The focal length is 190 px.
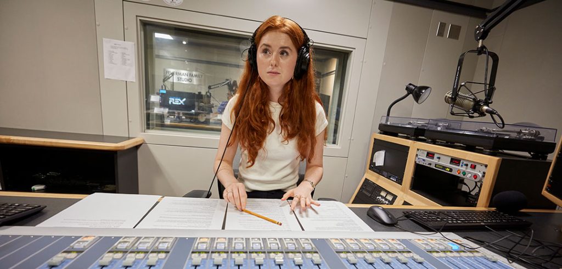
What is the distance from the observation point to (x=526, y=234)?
0.64 m

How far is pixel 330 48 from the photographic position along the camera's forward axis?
170cm

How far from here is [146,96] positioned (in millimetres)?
1657

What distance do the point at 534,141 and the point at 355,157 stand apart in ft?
3.52

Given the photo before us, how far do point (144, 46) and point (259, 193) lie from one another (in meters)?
1.54

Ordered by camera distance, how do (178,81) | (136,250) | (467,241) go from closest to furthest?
(136,250) < (467,241) < (178,81)

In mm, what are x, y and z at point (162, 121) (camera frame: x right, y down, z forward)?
(-1055, -115, 1733)

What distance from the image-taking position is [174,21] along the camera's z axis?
1504 mm

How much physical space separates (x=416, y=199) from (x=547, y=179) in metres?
0.51

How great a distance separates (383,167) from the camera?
1415 millimetres

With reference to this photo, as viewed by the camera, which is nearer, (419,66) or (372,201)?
(372,201)

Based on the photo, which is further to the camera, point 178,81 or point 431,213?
point 178,81

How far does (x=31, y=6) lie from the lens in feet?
4.53

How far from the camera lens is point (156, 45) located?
162cm

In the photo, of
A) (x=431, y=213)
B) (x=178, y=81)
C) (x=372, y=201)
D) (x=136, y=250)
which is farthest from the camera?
(x=178, y=81)

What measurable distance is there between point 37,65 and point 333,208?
2.28 metres

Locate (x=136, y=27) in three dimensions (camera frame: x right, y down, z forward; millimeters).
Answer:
(-1095, -808, 1472)

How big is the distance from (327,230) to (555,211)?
1199 mm

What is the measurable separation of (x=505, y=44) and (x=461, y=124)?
1291 mm

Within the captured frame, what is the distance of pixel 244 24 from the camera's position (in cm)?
153

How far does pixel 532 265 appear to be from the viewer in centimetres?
48

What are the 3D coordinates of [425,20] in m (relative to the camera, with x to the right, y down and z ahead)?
(1.27, -1.00, 1.71)

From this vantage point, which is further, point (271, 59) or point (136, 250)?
point (271, 59)
